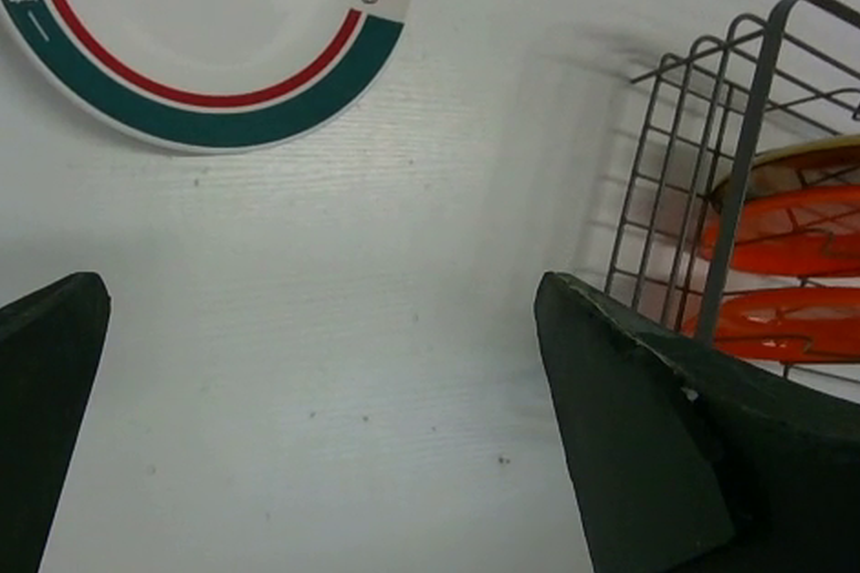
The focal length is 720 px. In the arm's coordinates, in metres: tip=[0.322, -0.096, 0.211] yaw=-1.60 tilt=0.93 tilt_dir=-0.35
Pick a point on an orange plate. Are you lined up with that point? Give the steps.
Orange plate: pixel (797, 327)
Where the gripper would land if lowered straight down: (166, 239)
Gap right in the picture: about 0.335 m
Gap up in the picture: about -0.055 m
Picture right, in the arm's axes = (cos(yaw), sin(yaw)) = (cos(-1.60), sin(-1.60)) = (-0.029, -1.000)
Picture up, in the arm's axes = (-sin(yaw), cos(yaw)) = (1.000, -0.029)
Move = gap right * picture right + gap up * picture up = 0.335 * (-0.029, -1.000) + (-0.055) * (1.000, -0.029) = (-0.065, -0.333) m
Target = tip + move = (0.322, -0.096) + (-0.065, -0.333) = (0.257, -0.429) m
Length of the move = sqrt((-0.065)^2 + (-0.333)^2) = 0.339 m
Lined up (within 0.02 m)? 0.339 >= 0.02, so no
